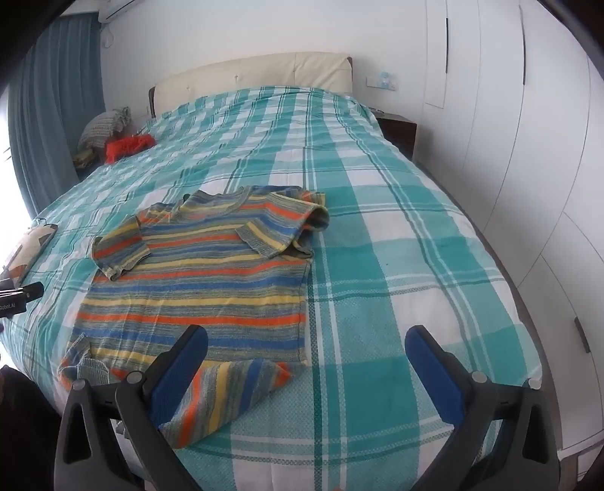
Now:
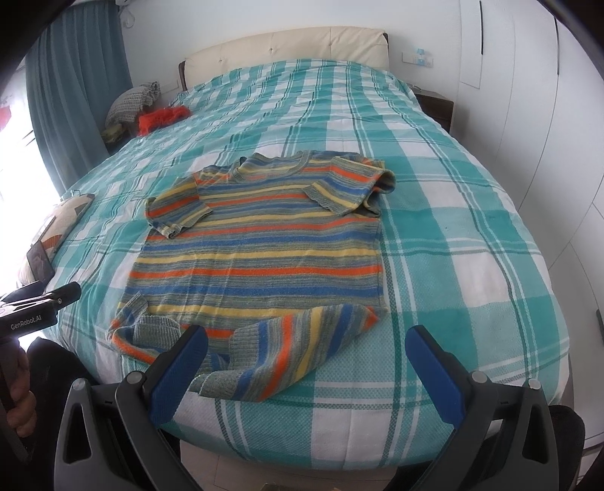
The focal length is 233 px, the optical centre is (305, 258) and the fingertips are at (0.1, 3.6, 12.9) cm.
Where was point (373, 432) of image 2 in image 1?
[297, 485]
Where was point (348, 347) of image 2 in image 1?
[262, 402]
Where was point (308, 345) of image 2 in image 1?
[214, 401]
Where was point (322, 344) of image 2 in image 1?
[232, 400]
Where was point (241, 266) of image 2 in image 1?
[167, 314]
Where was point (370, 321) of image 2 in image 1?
[283, 378]
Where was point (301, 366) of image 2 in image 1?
[212, 420]
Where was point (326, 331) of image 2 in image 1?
[235, 387]
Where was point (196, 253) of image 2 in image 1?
[131, 298]
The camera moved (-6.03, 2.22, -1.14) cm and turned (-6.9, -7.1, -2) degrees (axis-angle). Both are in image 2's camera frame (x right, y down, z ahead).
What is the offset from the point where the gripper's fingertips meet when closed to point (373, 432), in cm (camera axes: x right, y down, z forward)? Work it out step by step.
Match in image 1: (297, 485)
Lens distortion: too large to triangulate
Estimated depth ~ 16.5 cm
Right of the camera ~ 6.3 cm
Down from the camera ~ 16.2 cm
Offset = (right, down, depth) - fingertips = (6.3, 16.2, 16.5) - (0.1, 3.6, 12.9) = (6.2, 12.6, 3.6) cm
Between the fingers? no
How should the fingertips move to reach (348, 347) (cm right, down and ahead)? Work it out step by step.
Match in image 1: (262, 402)
Lens distortion: too large to triangulate
Estimated depth ~ 20.8 cm
Right of the camera ~ 4.1 cm
Down from the camera ~ 8.5 cm
Offset = (right, down, depth) - fingertips = (4.1, 8.5, 20.8) - (0.1, 3.6, 12.9) = (4.0, 4.9, 7.9) cm
Between the fingers? no
